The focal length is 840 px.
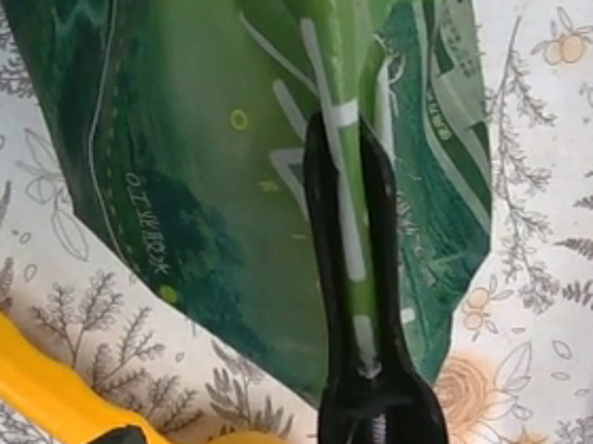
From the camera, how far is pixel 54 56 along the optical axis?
0.217m

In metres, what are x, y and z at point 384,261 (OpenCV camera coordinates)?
(0.014, 0.006, 0.134)

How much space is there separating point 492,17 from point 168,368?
0.184 metres

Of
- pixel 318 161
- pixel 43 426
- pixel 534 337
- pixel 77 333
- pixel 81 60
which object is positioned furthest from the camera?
pixel 534 337

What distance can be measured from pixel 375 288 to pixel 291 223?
2.7cm

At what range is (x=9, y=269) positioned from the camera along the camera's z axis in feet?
1.036

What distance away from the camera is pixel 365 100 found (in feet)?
0.421

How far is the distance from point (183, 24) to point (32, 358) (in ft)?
0.600

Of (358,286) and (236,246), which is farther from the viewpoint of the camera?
(236,246)

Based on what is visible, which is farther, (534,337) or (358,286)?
(534,337)

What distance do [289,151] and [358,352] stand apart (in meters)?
0.037

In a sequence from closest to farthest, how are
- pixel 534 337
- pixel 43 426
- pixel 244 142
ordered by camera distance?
pixel 244 142 < pixel 43 426 < pixel 534 337

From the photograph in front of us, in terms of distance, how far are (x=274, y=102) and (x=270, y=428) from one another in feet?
0.761

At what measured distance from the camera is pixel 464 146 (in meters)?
0.236

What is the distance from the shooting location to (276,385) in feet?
1.127

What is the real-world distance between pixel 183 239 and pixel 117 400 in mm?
177

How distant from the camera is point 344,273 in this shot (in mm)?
133

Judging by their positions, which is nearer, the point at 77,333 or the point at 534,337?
the point at 77,333

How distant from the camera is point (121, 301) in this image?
1.065ft

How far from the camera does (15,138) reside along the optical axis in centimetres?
30.3

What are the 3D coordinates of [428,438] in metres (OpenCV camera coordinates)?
(0.023, 0.038, 0.142)

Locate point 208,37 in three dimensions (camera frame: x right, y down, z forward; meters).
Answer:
(-0.015, -0.031, 0.149)

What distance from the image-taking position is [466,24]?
247 millimetres
